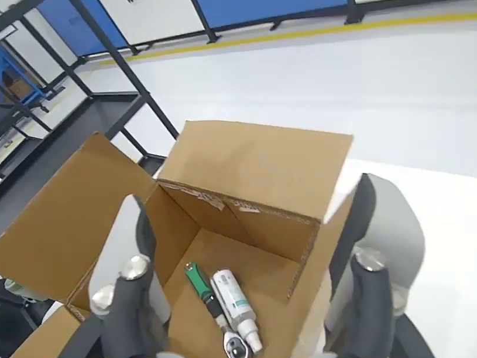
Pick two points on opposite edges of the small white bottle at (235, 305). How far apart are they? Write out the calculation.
Actual size: about 12.7 cm
Endpoints: (218, 271), (258, 351)
Apparent size = sqrt((258 - 218)^2 + (351 - 271)^2) = 89 px
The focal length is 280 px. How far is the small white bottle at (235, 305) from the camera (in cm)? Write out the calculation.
Distance = focal length * actual size / apparent size = 280 * 12.7 / 89 = 40.0 cm
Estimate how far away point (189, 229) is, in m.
0.554
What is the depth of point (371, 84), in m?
1.661
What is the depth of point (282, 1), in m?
2.308
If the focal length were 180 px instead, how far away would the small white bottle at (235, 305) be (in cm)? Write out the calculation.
Distance = focal length * actual size / apparent size = 180 * 12.7 / 89 = 25.7 cm
